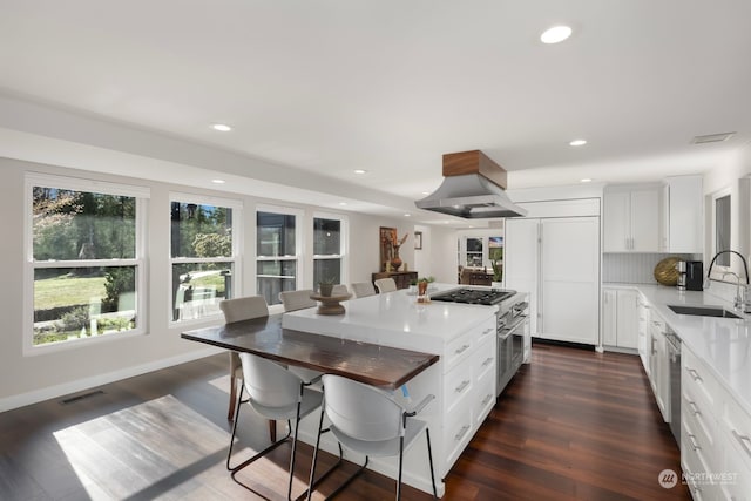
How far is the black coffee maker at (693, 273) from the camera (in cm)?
428.1
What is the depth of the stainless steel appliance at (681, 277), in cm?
438.3
